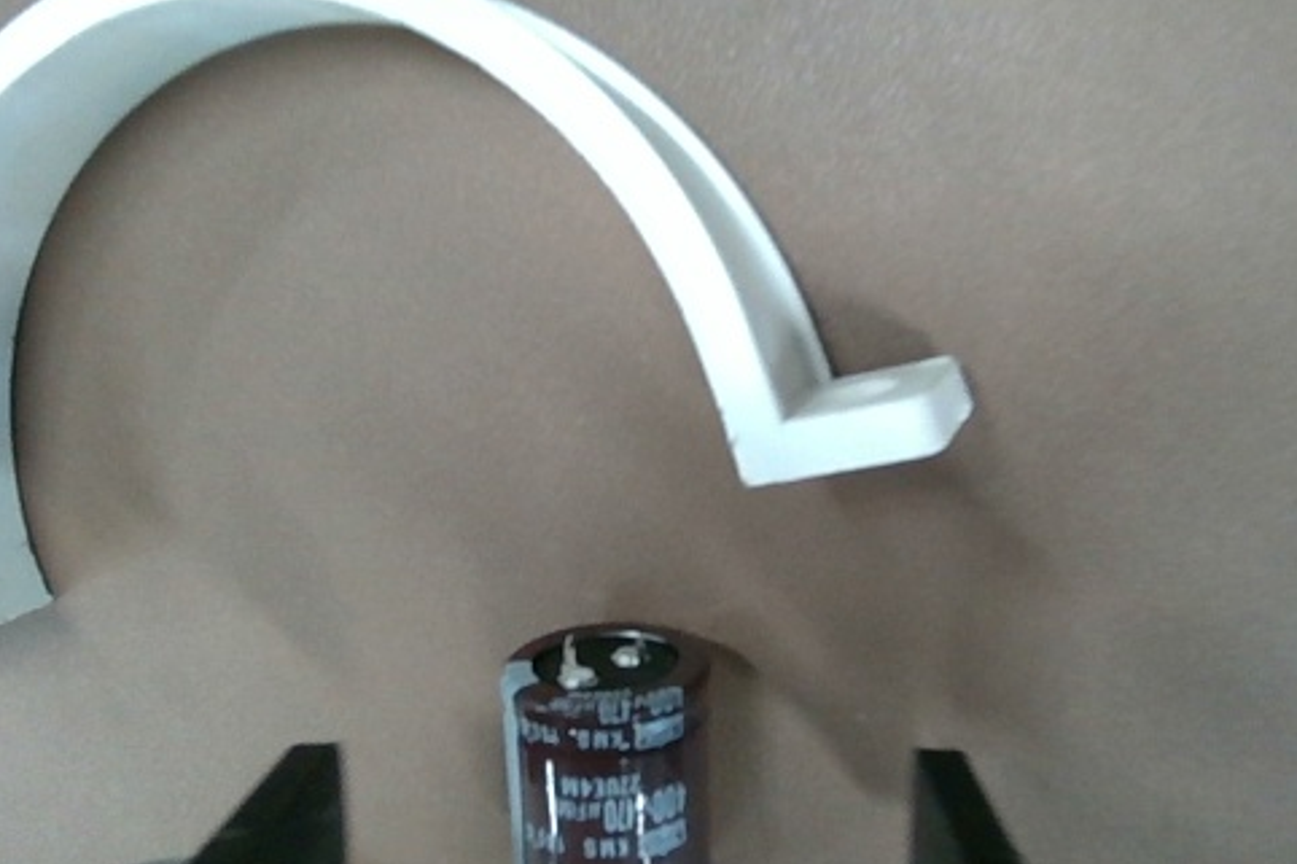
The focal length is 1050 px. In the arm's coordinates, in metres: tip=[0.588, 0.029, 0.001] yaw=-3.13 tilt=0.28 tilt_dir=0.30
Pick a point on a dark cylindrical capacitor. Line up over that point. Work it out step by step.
Dark cylindrical capacitor: at (604, 701)
Where the gripper would land: (626, 812)
Gap right in the picture ≈ 0.004 m
Gap up in the picture ≈ 0.028 m
Picture right, in the arm's axes = (cos(yaw), sin(yaw)) = (cos(-3.13), sin(-3.13)) = (-1.000, -0.012)
Picture up, in the arm's axes = (-sin(yaw), cos(yaw)) = (0.012, -1.000)
Move = gap right * picture right + gap up * picture up = 0.004 * (-1.000, -0.012) + 0.028 * (0.012, -1.000) = (-0.004, -0.028) m
Goal = tip + move = (0.588, 0.029) + (-0.004, -0.028) = (0.584, 0.001) m
Length of the move = sqrt((-0.004)^2 + (-0.028)^2) = 0.028 m
Already lined up (within 0.02 m)? 0.028 >= 0.02, so no
